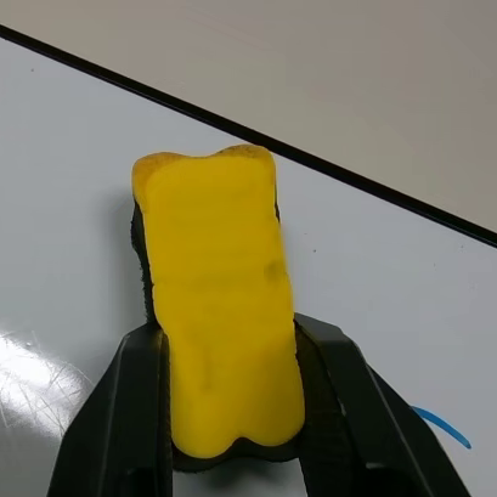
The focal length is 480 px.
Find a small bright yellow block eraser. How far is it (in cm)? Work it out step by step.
Position in the image: (222, 286)
Edge pixels: (201, 158), (239, 436)
Size in pixels = √((239 − 201)² + (436 − 158)²) = 281 px
True size ≈ 5.9 cm
Depth = focal length × true size / size in pixels = 480 × 5.9 / 281 = 10.1 cm
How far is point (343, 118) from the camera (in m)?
0.139
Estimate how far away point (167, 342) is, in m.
0.090
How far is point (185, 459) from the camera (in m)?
0.087
